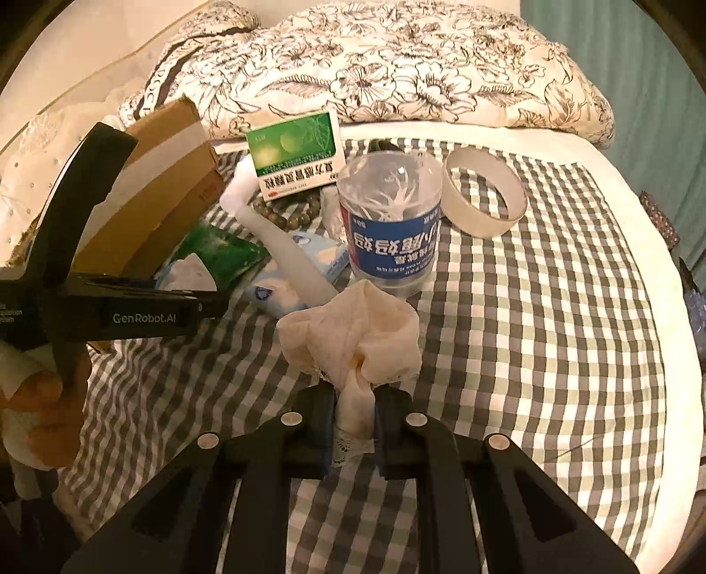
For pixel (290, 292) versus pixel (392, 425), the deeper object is pixel (290, 292).
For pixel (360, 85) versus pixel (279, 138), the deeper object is pixel (360, 85).
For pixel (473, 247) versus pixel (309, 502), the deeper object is pixel (473, 247).
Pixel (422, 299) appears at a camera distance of 7.5 inches.
